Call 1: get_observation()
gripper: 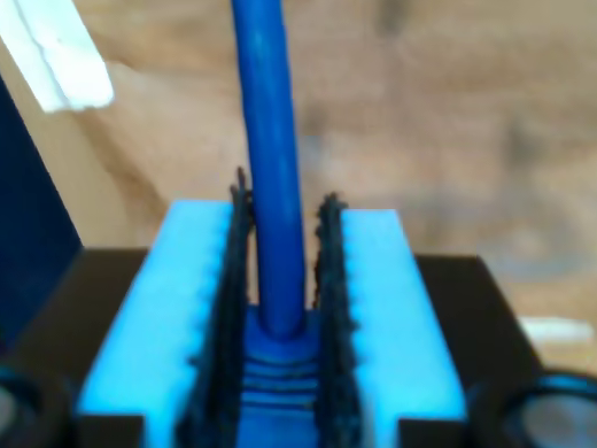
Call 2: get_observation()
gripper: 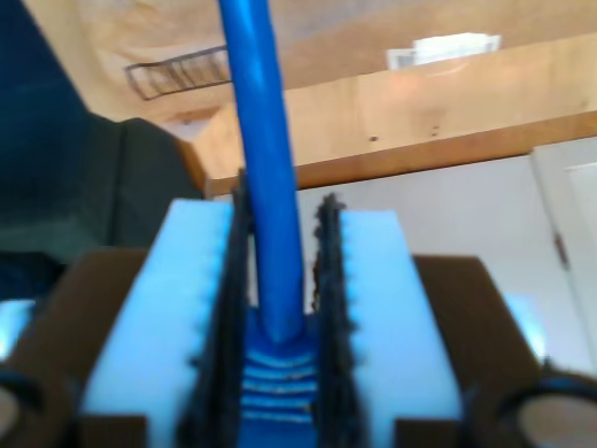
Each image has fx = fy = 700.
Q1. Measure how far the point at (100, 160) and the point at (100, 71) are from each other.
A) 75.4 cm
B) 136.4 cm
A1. A)

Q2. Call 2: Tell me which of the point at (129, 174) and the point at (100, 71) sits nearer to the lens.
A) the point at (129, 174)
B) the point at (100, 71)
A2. B)

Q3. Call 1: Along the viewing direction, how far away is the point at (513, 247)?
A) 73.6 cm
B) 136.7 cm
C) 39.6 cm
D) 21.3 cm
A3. C)

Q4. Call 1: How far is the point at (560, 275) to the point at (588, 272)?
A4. 1.5 cm

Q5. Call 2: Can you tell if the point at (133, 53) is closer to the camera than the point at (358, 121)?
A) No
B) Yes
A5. B)

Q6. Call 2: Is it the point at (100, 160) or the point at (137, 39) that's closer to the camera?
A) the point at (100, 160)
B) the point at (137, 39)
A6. B)

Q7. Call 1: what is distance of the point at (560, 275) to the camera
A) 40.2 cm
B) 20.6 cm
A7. A)

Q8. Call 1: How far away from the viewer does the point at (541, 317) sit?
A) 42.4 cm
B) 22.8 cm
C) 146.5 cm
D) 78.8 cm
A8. A)

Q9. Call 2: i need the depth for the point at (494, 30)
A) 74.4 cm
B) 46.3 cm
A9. B)

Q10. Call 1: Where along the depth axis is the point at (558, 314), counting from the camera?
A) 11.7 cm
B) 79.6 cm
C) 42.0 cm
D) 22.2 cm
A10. C)

